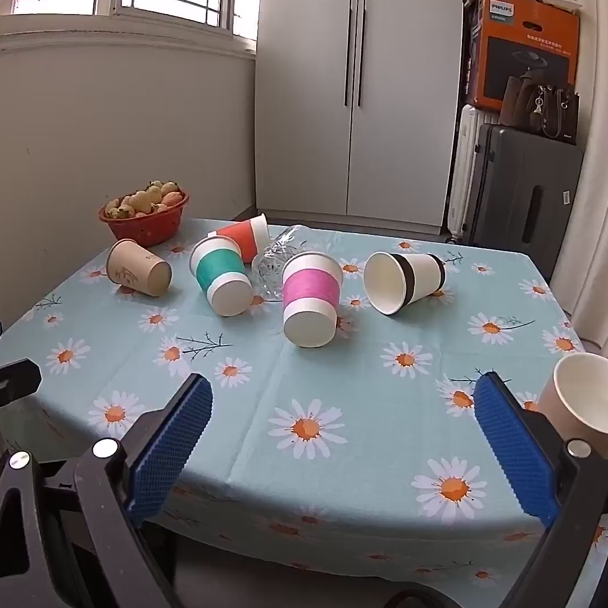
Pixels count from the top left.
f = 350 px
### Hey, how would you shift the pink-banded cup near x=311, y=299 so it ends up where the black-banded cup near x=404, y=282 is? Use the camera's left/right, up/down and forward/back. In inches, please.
4 inches to the right; 1 inch up; 2 inches forward

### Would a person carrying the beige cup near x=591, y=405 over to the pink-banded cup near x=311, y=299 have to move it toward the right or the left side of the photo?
left

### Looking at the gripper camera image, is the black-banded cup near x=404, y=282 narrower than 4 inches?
yes

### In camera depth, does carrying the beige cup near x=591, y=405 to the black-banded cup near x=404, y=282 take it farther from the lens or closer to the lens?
farther

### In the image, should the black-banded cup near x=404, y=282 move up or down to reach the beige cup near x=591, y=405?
down

